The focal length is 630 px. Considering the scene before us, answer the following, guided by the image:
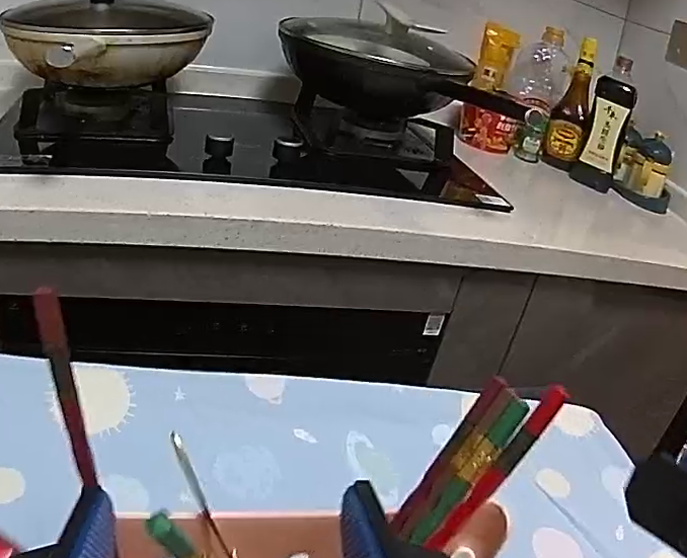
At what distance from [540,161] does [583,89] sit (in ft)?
0.58

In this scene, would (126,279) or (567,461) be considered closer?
(567,461)

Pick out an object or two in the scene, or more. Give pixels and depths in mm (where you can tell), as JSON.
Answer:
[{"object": "thin metal utensil", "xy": [198, 490], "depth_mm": 401}, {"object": "gas hob", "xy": [235, 143]}, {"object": "red chopstick", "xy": [71, 405], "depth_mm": 201}]

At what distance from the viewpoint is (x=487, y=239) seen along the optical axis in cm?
78.9

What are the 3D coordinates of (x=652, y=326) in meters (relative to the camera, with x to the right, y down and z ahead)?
(0.534, 0.069, 0.975)

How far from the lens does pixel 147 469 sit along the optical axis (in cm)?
41.1

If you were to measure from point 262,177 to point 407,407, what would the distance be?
39.5 cm

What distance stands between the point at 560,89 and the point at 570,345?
588 millimetres

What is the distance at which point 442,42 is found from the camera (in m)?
1.25

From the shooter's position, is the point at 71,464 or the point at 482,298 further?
the point at 482,298

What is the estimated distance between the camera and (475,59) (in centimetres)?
128.2

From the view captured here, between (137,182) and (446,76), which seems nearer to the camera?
(137,182)

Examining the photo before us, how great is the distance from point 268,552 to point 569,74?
1229 millimetres

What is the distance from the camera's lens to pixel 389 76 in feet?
2.82

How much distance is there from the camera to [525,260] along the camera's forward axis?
81.5 cm

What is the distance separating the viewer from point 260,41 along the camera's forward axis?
1153 mm

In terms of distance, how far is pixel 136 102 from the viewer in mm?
883

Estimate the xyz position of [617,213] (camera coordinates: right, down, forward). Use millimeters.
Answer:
(510, -127, 1071)
